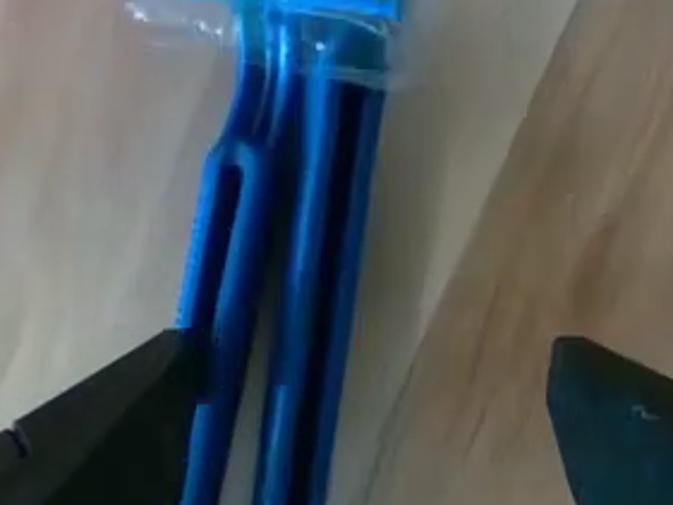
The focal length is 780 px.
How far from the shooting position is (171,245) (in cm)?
11.4

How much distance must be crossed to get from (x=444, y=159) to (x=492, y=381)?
0.110 feet

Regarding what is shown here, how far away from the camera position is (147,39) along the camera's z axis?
0.110m

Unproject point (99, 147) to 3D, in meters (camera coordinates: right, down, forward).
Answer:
(-0.035, -0.015, 0.112)

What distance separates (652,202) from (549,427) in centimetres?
3.6

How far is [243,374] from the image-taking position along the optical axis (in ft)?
0.368

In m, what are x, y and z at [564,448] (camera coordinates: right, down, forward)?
(0.029, 0.026, 0.102)

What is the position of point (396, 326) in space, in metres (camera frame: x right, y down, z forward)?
(0.009, 0.011, 0.115)

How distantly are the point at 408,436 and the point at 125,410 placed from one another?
0.167 feet

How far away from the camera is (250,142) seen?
0.348 feet

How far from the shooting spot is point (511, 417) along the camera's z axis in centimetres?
11.6

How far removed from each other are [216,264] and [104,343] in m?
0.023

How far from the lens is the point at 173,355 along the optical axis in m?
0.098

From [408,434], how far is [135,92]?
0.212 ft

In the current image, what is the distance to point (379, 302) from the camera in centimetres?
11.4

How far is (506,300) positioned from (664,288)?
2.2cm

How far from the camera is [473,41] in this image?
0.355ft

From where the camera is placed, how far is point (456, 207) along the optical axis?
0.367ft
